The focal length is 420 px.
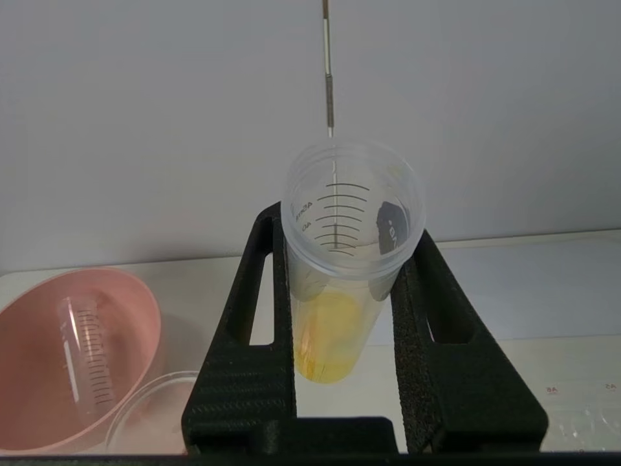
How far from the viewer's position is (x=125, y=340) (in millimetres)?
378

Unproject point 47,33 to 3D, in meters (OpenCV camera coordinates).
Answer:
(-0.178, -0.135, 0.275)

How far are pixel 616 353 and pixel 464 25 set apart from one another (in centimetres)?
29.6

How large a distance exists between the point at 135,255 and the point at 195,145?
0.551 ft

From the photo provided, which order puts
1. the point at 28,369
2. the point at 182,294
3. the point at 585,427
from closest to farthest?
the point at 585,427, the point at 28,369, the point at 182,294

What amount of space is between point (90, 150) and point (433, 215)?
32.3 cm

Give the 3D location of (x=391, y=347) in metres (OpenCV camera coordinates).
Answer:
(0.072, 0.102, 0.375)

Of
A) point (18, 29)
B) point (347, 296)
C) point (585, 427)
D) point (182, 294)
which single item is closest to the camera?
point (347, 296)

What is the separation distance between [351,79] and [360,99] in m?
0.019

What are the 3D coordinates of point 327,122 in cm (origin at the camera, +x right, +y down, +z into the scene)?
(1.4, -9.0, 33.9)

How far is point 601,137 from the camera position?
0.359 meters

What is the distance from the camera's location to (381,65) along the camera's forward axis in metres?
0.305

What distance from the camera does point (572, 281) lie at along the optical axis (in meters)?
0.404

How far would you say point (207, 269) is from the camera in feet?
1.467

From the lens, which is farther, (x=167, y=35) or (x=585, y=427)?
(x=585, y=427)

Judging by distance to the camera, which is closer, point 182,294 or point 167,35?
point 167,35

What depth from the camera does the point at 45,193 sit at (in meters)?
0.376

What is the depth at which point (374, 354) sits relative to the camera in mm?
370

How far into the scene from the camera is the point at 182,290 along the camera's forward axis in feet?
1.415

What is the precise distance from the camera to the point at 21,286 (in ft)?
1.460

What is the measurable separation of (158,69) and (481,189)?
0.301 m

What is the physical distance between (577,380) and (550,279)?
0.328 ft
